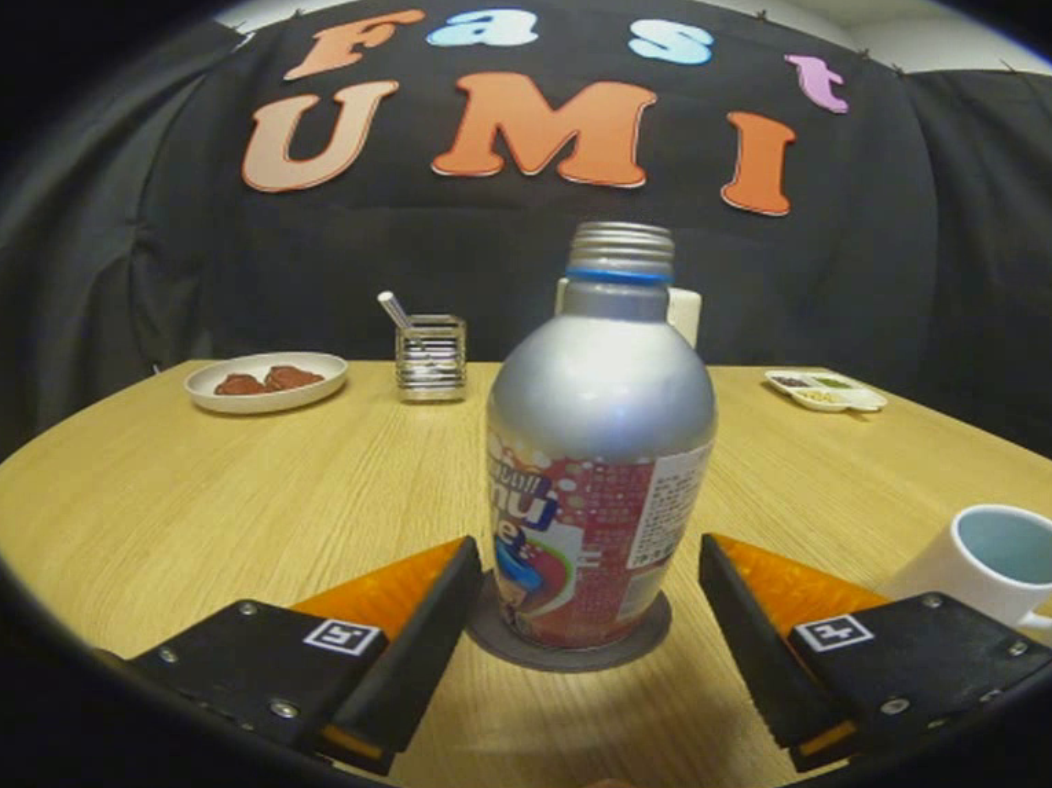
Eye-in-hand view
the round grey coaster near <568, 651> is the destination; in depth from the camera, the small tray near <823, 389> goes closer
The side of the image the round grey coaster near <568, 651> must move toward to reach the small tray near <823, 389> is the right.
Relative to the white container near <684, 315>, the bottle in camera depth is closer.
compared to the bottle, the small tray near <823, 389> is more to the right in this shot.
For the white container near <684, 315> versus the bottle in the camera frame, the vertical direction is up.
